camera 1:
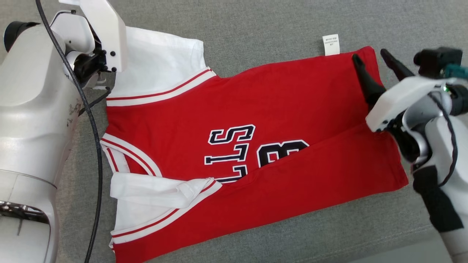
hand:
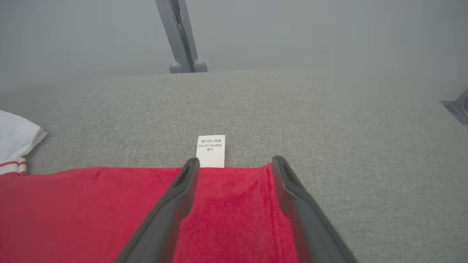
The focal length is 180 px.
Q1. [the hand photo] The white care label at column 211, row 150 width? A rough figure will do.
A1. 25 millimeters

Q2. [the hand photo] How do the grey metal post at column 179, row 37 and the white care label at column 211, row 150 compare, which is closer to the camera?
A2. The white care label

